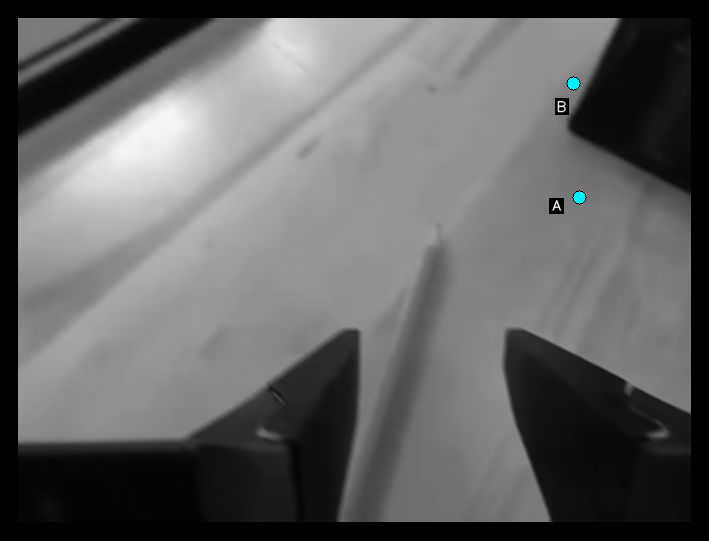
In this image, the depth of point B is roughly 9in.
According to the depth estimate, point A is 8in from the camera.
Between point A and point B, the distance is 3in.
